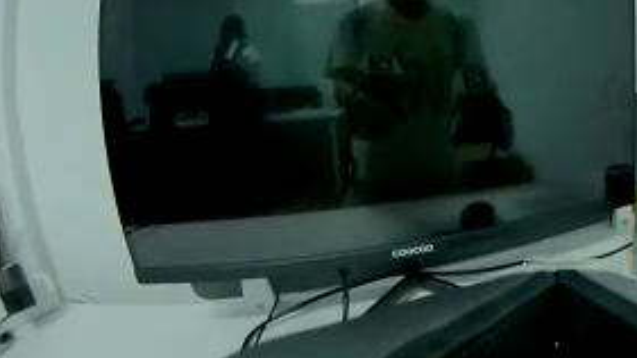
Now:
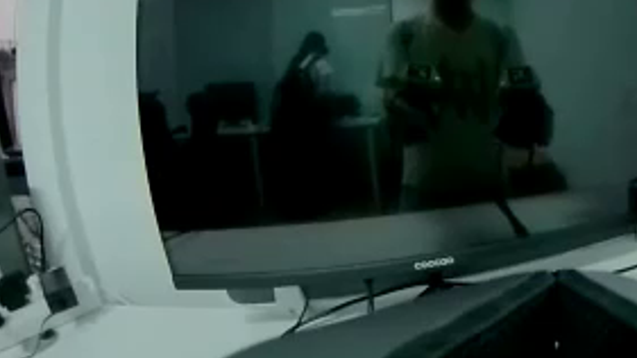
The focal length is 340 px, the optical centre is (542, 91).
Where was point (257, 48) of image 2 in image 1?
[222, 28]
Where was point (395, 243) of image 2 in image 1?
[366, 234]
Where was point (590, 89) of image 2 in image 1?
[567, 77]
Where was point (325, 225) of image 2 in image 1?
[293, 216]
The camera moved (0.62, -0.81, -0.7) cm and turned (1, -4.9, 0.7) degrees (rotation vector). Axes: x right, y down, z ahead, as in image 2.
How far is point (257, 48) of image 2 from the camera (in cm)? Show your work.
Same point in image 1: (222, 28)
Lens distortion: too large to triangulate
Depth ≈ 27.2 cm
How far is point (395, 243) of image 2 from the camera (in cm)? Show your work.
Same point in image 1: (366, 234)
Lens distortion: too large to triangulate
Depth ≈ 33.1 cm
